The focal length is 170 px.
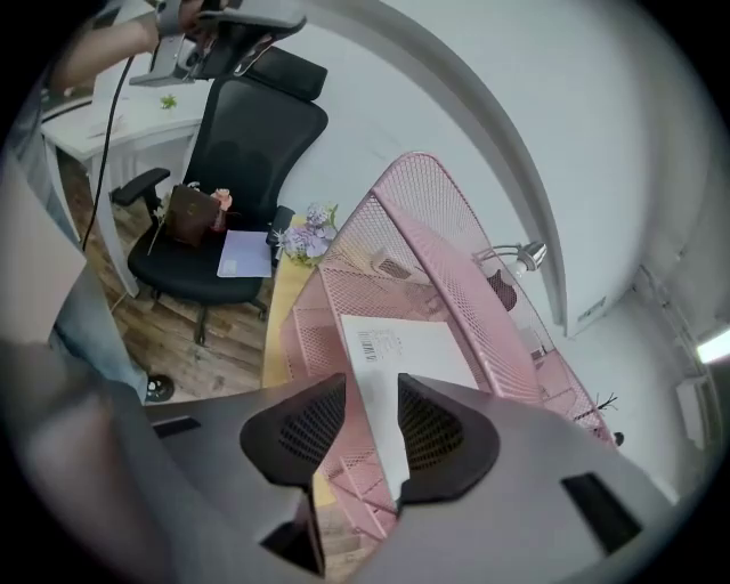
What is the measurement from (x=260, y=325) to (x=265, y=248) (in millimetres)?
494

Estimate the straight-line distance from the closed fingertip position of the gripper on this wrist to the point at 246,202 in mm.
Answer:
903

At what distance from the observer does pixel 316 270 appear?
15.8cm

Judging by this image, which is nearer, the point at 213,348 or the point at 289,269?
the point at 289,269

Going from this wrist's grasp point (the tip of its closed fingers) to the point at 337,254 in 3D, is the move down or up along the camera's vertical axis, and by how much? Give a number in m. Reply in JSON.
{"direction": "up", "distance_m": 0.084}

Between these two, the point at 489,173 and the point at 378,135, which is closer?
the point at 378,135

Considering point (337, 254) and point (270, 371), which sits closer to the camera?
point (337, 254)

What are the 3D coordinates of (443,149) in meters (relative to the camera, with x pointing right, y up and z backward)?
(0.367, 0.678, -0.655)

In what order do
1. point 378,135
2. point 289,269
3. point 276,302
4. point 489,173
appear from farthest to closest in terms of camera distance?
1. point 489,173
2. point 378,135
3. point 289,269
4. point 276,302

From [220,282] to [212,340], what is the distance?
43.6 centimetres

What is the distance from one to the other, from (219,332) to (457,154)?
1.521 meters

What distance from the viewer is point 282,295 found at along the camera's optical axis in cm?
28.9

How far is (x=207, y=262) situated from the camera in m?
0.506

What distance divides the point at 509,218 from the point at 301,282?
1.262 metres

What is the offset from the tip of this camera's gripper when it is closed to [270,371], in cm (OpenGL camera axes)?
(-12.7, -6.0, -10.3)

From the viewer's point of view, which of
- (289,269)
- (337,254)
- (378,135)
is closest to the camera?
(337,254)

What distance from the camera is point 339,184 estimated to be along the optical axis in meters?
0.789

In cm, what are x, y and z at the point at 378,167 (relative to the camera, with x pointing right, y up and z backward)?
(5.4, 59.9, -73.2)

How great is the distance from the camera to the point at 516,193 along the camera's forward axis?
0.757m

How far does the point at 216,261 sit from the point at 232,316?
0.428 m

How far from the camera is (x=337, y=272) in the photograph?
0.540 feet

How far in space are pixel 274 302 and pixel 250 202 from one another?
693mm

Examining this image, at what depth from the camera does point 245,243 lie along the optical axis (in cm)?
61.1

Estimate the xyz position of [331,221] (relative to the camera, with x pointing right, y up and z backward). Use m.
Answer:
(-0.075, 0.143, -0.341)

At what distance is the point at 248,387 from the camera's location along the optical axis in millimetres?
684

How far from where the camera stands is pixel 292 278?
32.2 cm

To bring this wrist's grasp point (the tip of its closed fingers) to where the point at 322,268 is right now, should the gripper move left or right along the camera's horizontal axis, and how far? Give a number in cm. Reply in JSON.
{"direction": "left", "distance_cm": 3.4}
